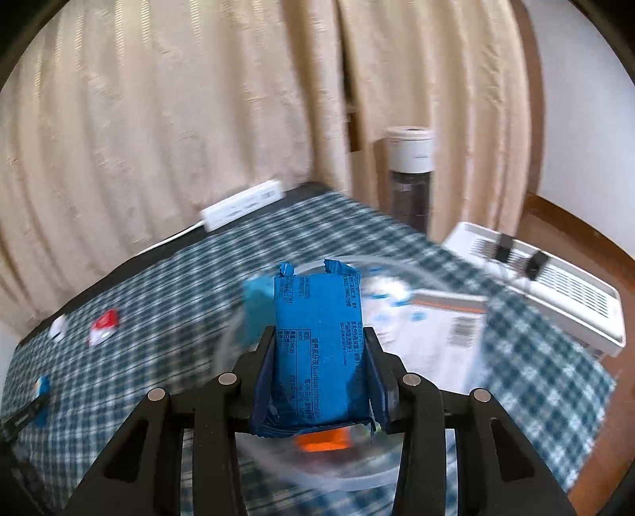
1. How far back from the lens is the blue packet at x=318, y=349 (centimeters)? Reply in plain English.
The camera is 10.1 centimetres from the blue packet at x=318, y=349.
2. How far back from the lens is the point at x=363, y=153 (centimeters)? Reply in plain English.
The camera is 52.6 centimetres from the point at x=363, y=153.
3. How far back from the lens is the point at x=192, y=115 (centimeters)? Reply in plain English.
The camera is 36.7 centimetres from the point at x=192, y=115.
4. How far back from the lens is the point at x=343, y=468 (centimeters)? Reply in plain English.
The camera is 13.4 centimetres from the point at x=343, y=468.
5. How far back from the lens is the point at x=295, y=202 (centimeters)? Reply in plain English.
The camera is 50.5 centimetres from the point at x=295, y=202.
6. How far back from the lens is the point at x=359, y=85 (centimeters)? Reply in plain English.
The camera is 44.2 centimetres from the point at x=359, y=85.
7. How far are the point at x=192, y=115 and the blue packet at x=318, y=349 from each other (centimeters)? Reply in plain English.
Best guess: 49.4 centimetres.
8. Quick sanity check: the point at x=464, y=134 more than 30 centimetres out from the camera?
Yes
